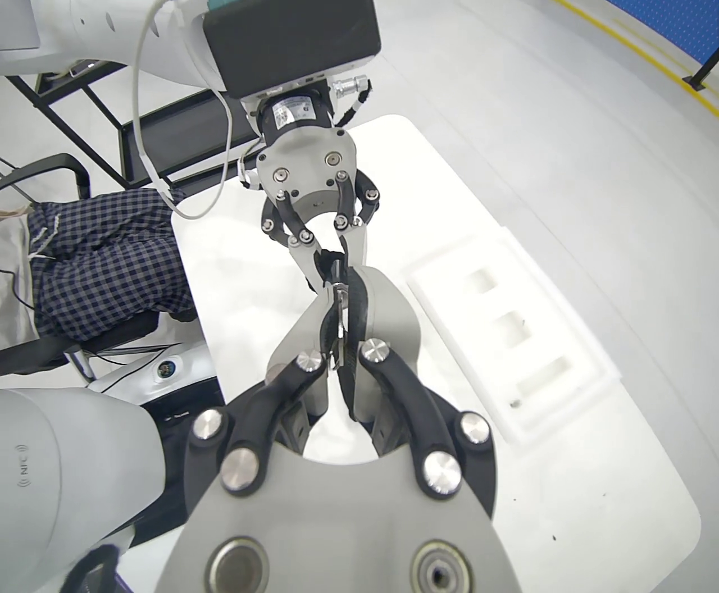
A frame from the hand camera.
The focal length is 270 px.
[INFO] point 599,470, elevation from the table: 0.0 cm
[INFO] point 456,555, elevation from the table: 41.2 cm
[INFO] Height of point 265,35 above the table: 41.1 cm
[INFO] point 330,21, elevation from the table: 41.2 cm
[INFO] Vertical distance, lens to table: 47.2 cm
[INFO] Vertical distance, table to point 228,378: 0.0 cm
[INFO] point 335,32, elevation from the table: 40.9 cm
